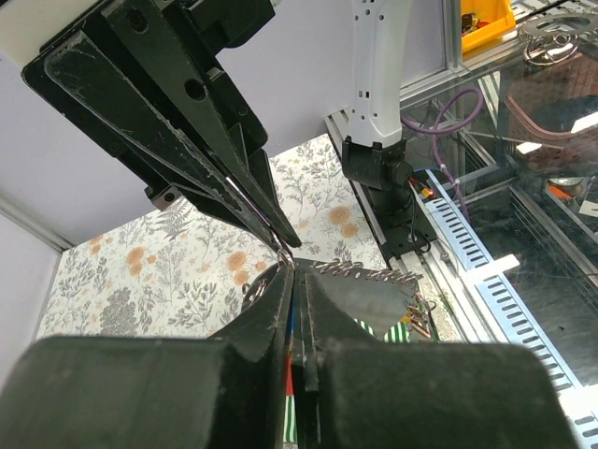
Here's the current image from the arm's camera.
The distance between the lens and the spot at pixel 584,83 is 0.620 m.
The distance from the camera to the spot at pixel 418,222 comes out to 0.563 m.
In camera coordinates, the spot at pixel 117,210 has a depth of 0.893 m.
